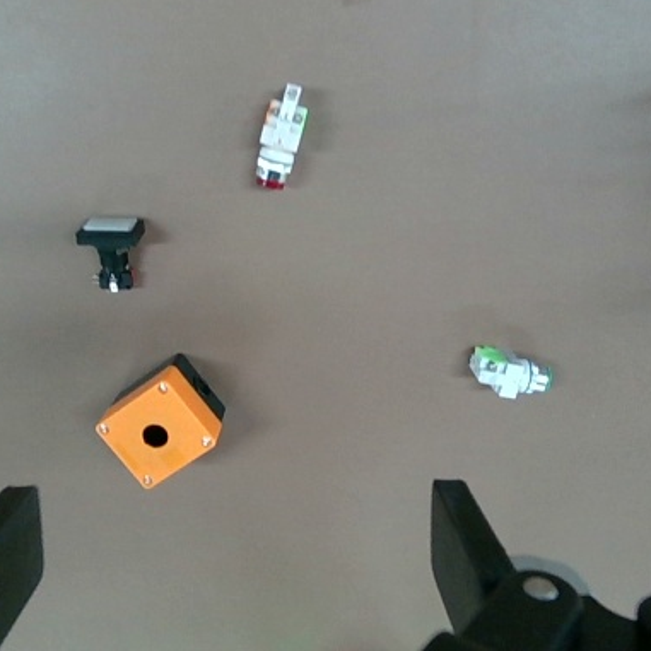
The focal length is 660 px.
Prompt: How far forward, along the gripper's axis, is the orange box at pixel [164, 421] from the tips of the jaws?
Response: 0.371 m

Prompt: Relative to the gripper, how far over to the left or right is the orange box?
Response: left by 0.087 m

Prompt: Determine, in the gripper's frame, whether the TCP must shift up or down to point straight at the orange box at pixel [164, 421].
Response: down

